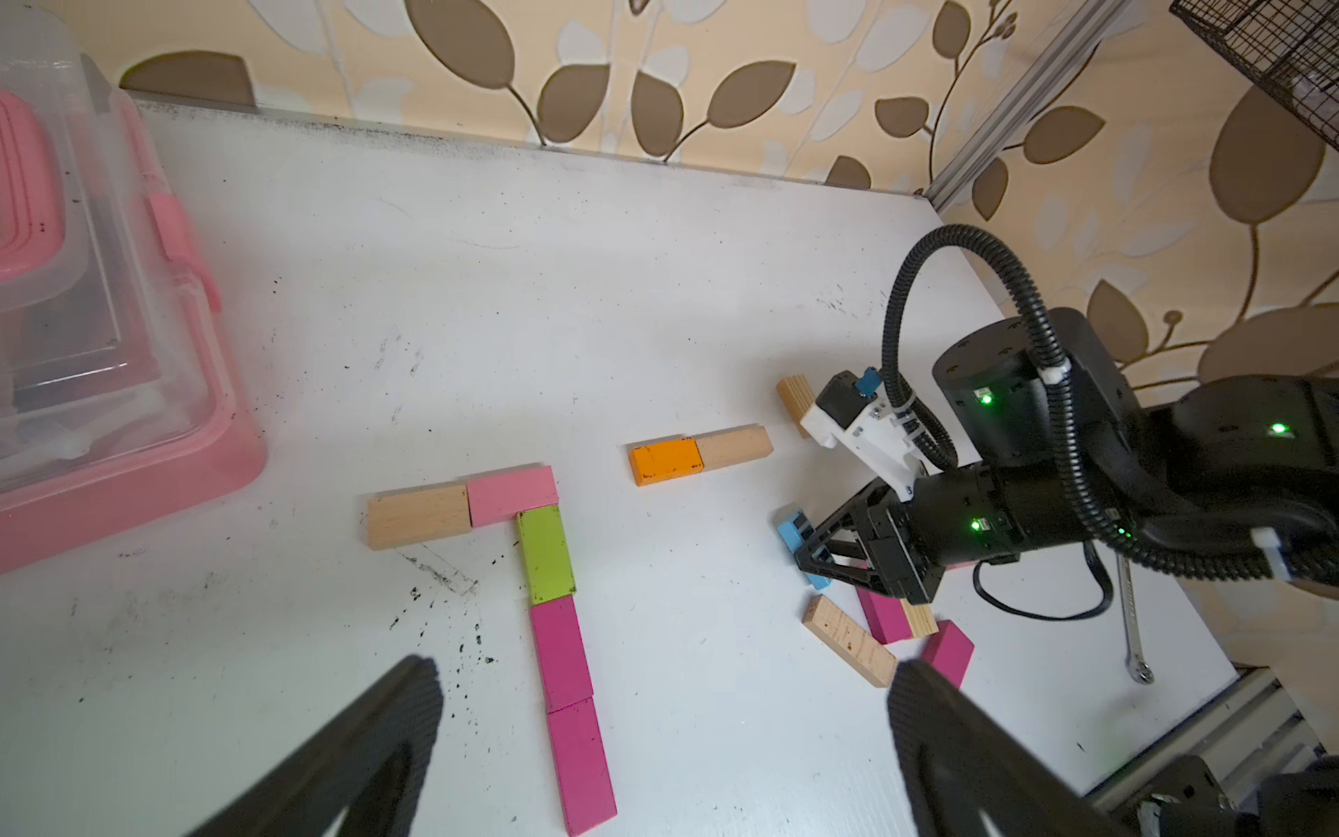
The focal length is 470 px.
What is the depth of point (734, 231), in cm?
57.6
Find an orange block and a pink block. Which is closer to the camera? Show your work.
Orange block: pixel (664, 460), depth ≈ 38.3 cm
Pink block: pixel (512, 494), depth ≈ 33.2 cm
Depths: 33.2 < 38.3
Closer to the camera: pink block
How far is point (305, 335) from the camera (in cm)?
35.1
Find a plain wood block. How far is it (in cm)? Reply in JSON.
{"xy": [420, 516], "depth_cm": 30.7}
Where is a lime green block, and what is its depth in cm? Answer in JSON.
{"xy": [547, 553], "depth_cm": 32.1}
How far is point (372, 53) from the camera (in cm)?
44.5
